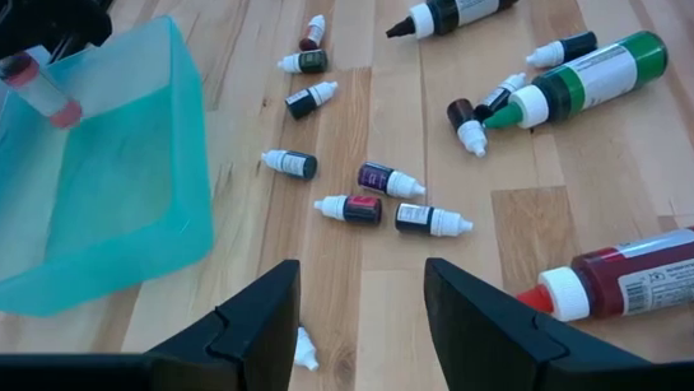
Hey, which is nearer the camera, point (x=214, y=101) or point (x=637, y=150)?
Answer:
point (x=637, y=150)
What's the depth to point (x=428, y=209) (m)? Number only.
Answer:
0.269
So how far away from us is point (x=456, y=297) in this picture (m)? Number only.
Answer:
0.085
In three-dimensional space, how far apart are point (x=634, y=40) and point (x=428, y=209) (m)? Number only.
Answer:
0.181
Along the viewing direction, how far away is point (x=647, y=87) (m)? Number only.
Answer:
0.303
